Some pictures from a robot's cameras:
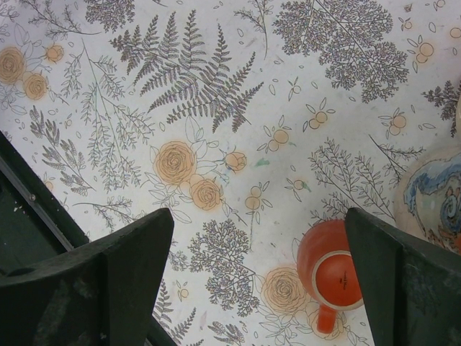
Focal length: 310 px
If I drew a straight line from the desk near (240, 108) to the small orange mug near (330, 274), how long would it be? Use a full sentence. Between the desk near (240, 108) and the small orange mug near (330, 274), the distance is 0.155 metres.
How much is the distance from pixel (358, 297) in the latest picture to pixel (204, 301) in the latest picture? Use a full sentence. The distance of pixel (358, 297) in the latest picture from pixel (204, 301) in the latest picture is about 0.139 metres.
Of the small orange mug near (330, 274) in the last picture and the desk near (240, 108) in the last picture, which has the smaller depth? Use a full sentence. Out of the small orange mug near (330, 274) in the last picture and the desk near (240, 108) in the last picture, closest to the camera is the small orange mug.
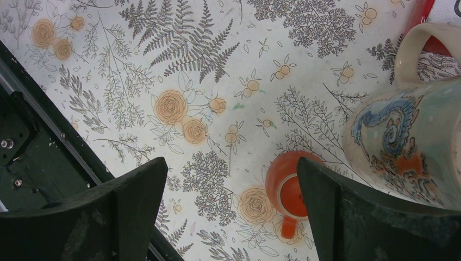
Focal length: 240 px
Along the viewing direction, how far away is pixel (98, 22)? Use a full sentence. Relative to the camera, pixel (98, 22) sits at a depth of 0.296 metres.
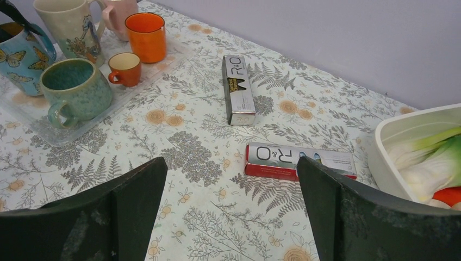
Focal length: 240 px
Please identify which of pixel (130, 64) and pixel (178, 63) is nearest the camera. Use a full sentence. Of pixel (130, 64) and pixel (178, 63), the camera is closer to pixel (130, 64).
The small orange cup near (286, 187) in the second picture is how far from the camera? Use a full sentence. In camera coordinates, the small orange cup near (286, 187) in the second picture has a depth of 0.191 metres.
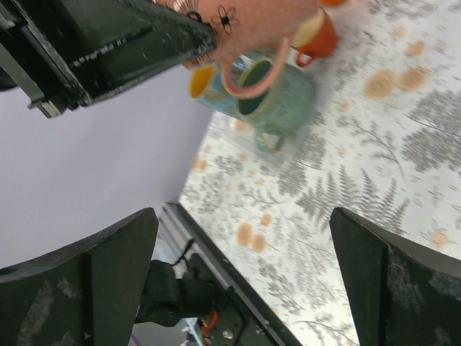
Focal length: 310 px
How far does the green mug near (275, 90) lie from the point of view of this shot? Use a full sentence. Along the camera's viewing axis, the green mug near (275, 90) is 0.416 metres out.
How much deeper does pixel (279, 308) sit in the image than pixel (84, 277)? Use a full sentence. Compared with pixel (84, 277), pixel (279, 308) is farther from the lens by 0.340 metres.
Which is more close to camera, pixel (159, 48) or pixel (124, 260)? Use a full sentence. The nearer to the camera, of pixel (159, 48) and pixel (124, 260), is pixel (124, 260).
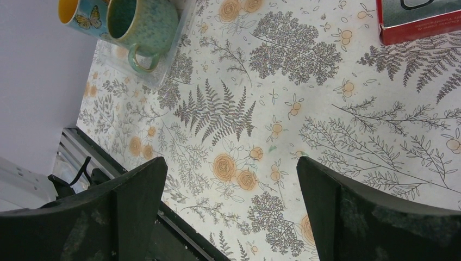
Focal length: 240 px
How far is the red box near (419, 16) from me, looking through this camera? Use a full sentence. The red box near (419, 16) is at a depth of 0.195 metres.
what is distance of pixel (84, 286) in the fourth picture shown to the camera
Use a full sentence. Pixel (84, 286) in the fourth picture shown lies at roughly 0.085 metres from the camera.
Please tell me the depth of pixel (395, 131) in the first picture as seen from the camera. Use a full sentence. Pixel (395, 131) in the first picture lies at roughly 0.235 metres from the camera.
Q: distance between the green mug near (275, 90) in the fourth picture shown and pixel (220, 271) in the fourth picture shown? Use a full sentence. Between the green mug near (275, 90) in the fourth picture shown and pixel (220, 271) in the fourth picture shown, the distance is 0.317 metres.
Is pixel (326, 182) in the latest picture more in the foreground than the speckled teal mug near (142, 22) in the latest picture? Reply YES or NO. YES
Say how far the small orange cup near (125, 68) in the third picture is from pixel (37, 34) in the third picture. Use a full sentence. A string stretched from the small orange cup near (125, 68) in the third picture to pixel (37, 34) in the third picture would measure 0.158 metres.
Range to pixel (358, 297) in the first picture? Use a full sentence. The z-distance from the camera to pixel (358, 297) in the first picture is 0.188 metres.
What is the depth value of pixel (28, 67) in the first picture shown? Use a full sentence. Measured from the camera, pixel (28, 67) in the first picture shown is 0.341 metres away.
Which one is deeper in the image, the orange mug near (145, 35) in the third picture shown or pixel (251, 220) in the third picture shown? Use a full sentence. Of pixel (251, 220) in the third picture shown and the orange mug near (145, 35) in the third picture shown, the one farther from the camera is the orange mug near (145, 35) in the third picture shown.
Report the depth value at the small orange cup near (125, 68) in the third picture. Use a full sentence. Measured from the camera, the small orange cup near (125, 68) in the third picture is 0.483 metres away.
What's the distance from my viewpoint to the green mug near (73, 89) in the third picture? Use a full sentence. The camera depth at the green mug near (73, 89) in the third picture is 0.395 metres.
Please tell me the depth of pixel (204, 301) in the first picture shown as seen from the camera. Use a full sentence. The camera sees pixel (204, 301) in the first picture shown at a depth of 0.275 metres.
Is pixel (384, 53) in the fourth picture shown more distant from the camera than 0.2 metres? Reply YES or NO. YES
